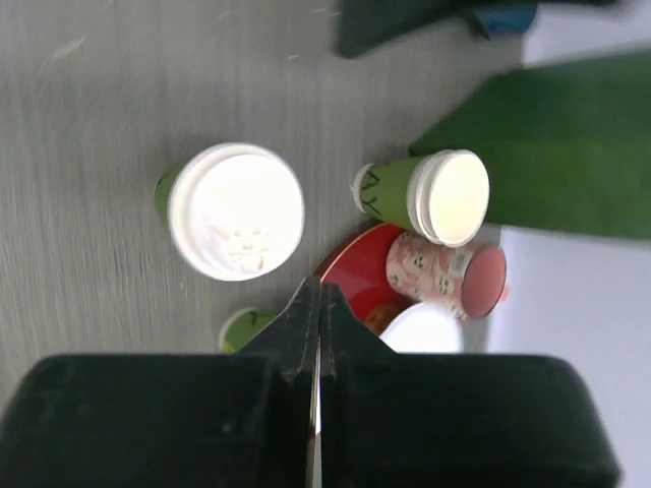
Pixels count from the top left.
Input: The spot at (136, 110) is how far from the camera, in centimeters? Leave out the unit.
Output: 30.6
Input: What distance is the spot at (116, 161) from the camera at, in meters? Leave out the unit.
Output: 0.305
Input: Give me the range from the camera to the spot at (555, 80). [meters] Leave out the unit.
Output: 0.479
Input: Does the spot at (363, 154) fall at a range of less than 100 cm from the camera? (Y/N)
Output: Y
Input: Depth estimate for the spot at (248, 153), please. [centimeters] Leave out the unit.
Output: 24.4
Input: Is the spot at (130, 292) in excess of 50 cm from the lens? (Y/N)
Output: N
